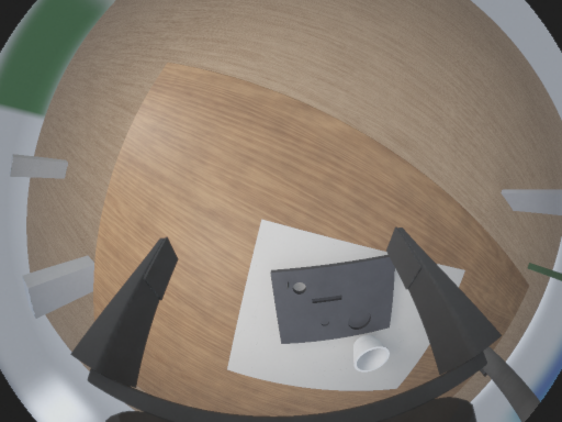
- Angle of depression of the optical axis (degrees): 85
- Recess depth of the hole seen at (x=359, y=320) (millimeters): 7
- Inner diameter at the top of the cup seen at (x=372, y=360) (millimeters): 61
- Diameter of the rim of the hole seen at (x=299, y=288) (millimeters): 22
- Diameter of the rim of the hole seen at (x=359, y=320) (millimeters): 44
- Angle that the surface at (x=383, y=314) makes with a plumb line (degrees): 90
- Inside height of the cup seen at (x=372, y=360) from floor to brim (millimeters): 49
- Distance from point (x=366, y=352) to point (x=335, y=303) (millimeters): 115
